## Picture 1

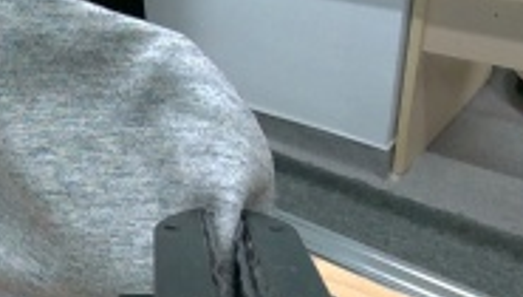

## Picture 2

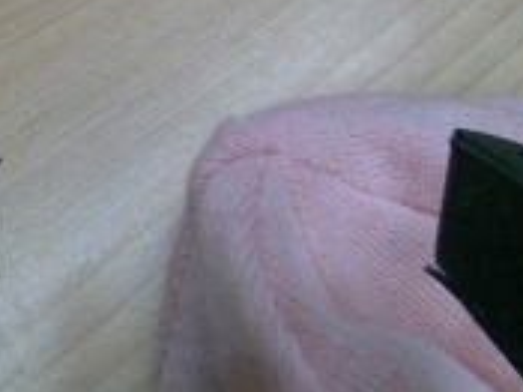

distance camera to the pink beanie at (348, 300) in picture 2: 0.173 m.
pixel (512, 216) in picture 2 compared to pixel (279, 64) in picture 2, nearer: Pixel (512, 216) in picture 2.
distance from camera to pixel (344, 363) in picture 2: 0.162 m.
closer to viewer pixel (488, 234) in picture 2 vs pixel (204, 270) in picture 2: Pixel (488, 234) in picture 2.
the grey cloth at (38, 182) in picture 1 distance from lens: 0.133 m.
